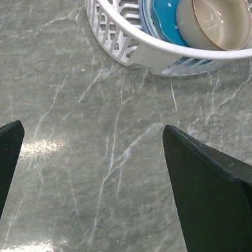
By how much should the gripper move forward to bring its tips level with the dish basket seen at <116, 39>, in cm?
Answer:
Only counting the approach direction, the dish basket seen at <116, 39> is forward of the fingertip plane by 27.4 centimetres.
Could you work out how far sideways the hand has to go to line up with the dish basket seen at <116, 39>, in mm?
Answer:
The horizontal offset in the image from the tool tip to the dish basket seen at <116, 39> is 26 millimetres to the right.
